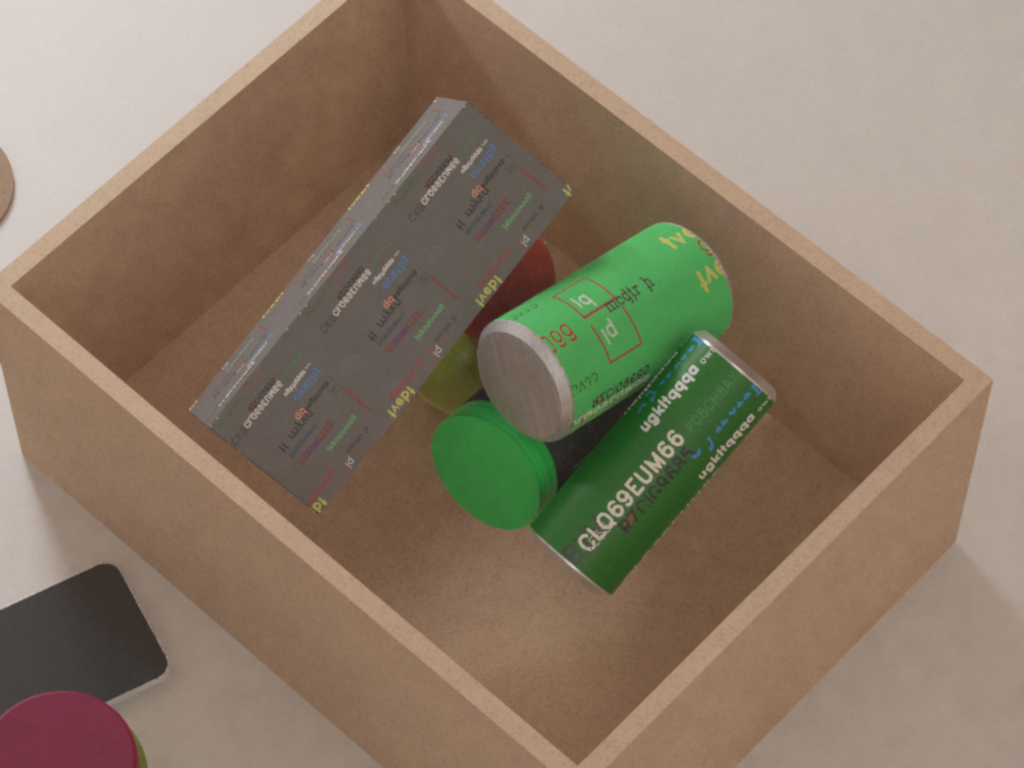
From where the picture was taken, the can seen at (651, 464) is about 1.74 metres away.
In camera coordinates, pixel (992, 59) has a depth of 2.05 metres.
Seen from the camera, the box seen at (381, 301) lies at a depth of 1.75 metres.
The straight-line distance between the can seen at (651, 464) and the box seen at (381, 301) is 0.15 metres.
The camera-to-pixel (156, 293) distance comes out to 1.90 metres.
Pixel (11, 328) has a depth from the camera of 1.78 metres.
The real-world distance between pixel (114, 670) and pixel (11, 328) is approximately 0.19 metres.
